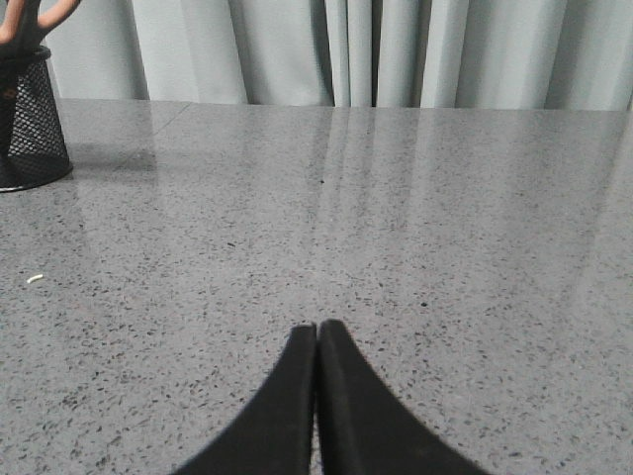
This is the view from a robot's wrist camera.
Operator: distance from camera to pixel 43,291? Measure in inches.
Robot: 10.3 inches
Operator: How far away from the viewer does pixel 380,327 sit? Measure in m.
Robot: 0.239 meters
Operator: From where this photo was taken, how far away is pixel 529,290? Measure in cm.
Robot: 26.8 centimeters
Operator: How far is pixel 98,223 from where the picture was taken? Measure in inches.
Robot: 13.1 inches
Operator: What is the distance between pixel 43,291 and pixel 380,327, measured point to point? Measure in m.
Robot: 0.180 meters
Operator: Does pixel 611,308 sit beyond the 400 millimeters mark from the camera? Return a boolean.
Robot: false
